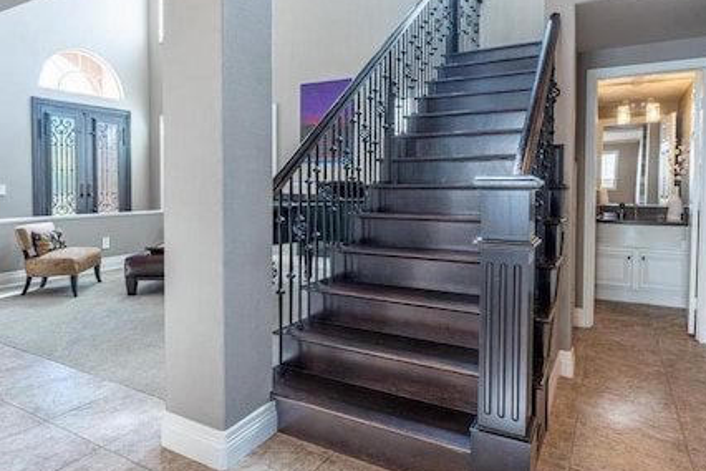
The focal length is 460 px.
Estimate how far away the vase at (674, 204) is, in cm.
475.0
